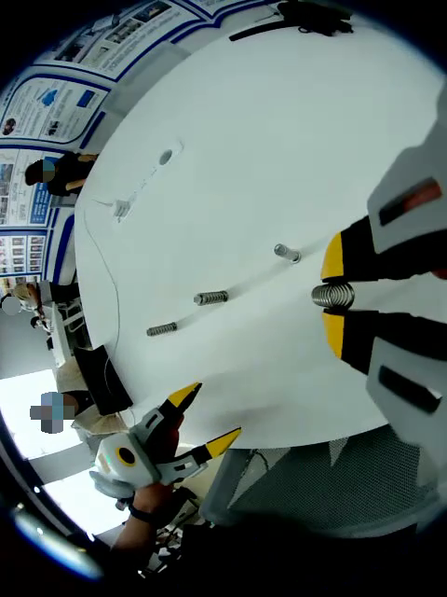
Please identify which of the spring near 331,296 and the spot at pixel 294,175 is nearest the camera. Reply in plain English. I'd say the spring near 331,296.
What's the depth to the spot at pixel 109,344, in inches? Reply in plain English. Roughly 20.6 inches from the viewpoint.
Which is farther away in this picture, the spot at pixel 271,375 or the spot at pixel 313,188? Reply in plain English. the spot at pixel 271,375
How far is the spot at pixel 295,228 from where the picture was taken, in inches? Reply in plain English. Roughly 8.6 inches.
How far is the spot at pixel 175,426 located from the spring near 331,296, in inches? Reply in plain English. Somewhere around 10.3 inches.
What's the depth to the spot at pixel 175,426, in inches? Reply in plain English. The depth is 8.9 inches.
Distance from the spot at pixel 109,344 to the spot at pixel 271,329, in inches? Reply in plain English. About 21.0 inches apart.
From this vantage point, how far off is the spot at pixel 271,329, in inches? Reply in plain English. Somewhere near 9.6 inches.
